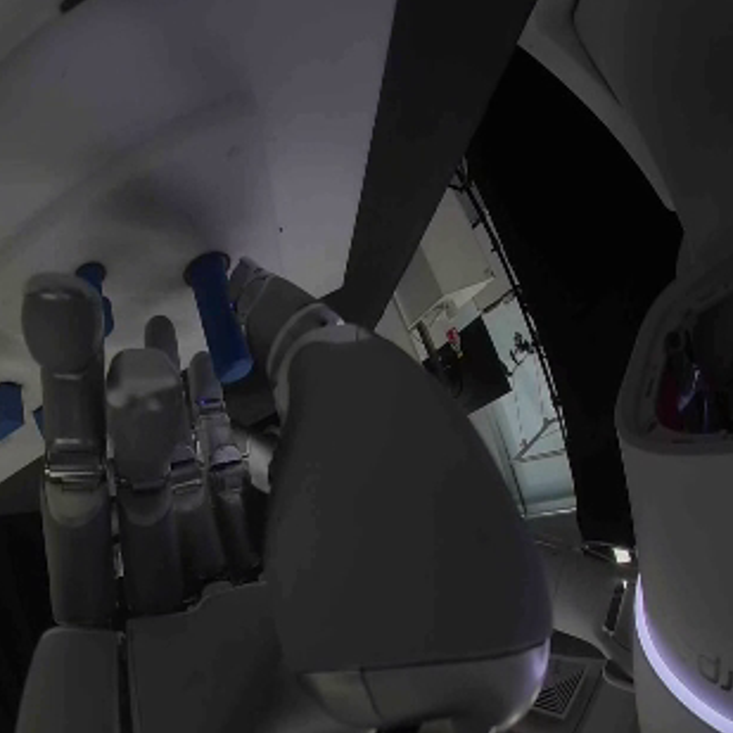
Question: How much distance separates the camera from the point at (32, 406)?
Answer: About 108 millimeters

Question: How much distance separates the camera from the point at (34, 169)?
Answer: About 47 millimeters

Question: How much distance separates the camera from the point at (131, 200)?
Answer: About 75 millimeters

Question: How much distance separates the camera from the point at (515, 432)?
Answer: About 3507 millimeters

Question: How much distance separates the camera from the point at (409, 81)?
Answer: About 110 millimeters

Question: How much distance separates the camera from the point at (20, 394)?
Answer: About 89 millimeters

